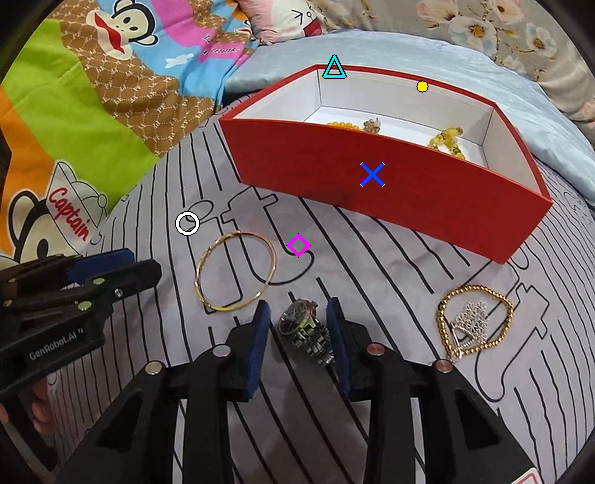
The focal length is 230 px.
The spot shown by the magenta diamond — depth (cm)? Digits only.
15.2

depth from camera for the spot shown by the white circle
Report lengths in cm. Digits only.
17.8

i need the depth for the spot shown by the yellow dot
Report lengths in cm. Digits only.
18.3

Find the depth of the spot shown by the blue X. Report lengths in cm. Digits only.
12.5

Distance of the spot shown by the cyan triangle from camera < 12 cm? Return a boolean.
false

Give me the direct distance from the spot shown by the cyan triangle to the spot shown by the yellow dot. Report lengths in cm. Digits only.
10.8

